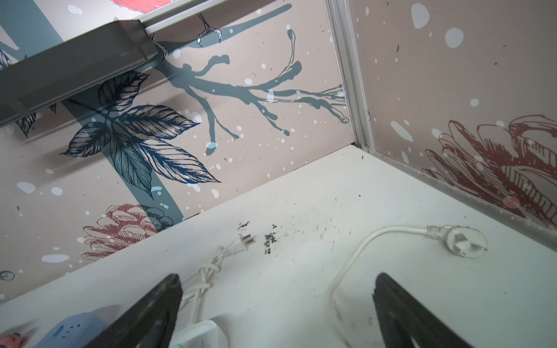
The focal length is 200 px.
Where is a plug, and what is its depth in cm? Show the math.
Pixel: (238, 245)
Edge pixels: (227, 256), (250, 234)
Size in pixels = sqrt((250 - 227)^2 + (256 - 234)^2) = 32 px
Actual size: about 5.8 cm
Depth = focal length * actual size / size in pixels = 200 * 5.8 / 32 = 36.2 cm
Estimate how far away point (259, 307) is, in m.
0.258
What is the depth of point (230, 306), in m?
0.277
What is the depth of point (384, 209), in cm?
31.7
